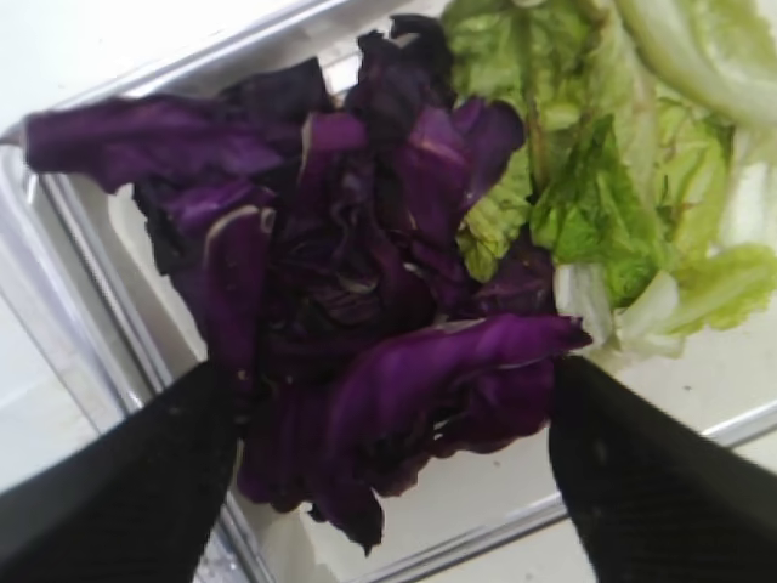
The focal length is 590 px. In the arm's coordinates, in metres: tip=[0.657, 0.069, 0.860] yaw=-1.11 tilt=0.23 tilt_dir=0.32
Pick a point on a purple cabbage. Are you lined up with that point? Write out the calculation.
Purple cabbage: pixel (363, 279)
Spot straight below the gripper: (387, 346)
Offset right in the picture ≈ -0.007 m
Offset up in the picture ≈ 0.018 m
Picture right, in the arm's axes = (cos(yaw), sin(yaw)) = (cos(-1.11), sin(-1.11)) = (0.445, -0.896)
Picture up, in the arm's axes = (-sin(yaw), cos(yaw)) = (0.896, 0.445)
Move = offset right × picture right + offset up × picture up = -0.007 × (0.445, -0.896) + 0.018 × (0.896, 0.445) = (0.013, 0.014) m
Target = tip + move = (0.657, 0.069) + (0.013, 0.014) = (0.670, 0.083) m
Length of the move = √(0.013² + 0.014²) = 0.019 m
Lined up (within 0.02 m)? 0.019 < 0.02, so yes
